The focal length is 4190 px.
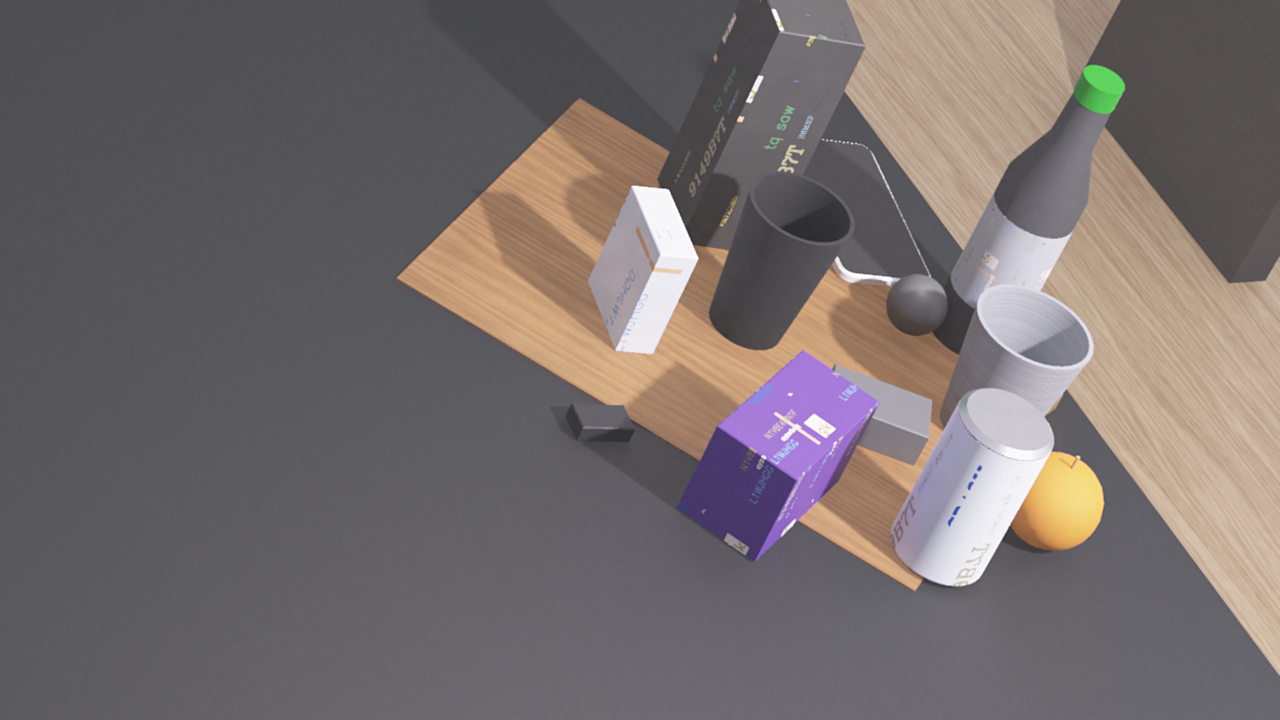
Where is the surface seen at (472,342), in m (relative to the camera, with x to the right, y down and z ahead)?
(-0.109, -0.011, 2.735)

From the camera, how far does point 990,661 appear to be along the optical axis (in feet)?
8.79

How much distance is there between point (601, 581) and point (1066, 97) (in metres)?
2.00

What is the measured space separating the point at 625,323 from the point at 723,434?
16.4cm

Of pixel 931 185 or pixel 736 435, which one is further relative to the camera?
pixel 931 185

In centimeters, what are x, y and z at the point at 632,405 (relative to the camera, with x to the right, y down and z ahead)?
(-0.5, 3.0, 274.4)

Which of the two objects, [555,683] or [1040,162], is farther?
[1040,162]

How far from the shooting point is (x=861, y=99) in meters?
4.35

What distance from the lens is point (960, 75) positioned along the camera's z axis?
4.45 meters

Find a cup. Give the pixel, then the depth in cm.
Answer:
(777,257), 277.9 cm

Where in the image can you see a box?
(759, 108)

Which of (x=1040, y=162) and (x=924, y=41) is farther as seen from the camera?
(x=924, y=41)

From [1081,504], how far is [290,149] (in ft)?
1.90

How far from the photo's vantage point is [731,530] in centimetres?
266.5

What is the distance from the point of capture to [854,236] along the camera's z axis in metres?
2.97

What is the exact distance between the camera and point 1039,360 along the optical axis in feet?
9.38

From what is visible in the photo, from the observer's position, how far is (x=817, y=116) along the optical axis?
9.348 feet

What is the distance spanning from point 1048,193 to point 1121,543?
0.792ft

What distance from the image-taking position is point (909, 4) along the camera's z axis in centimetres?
452.6
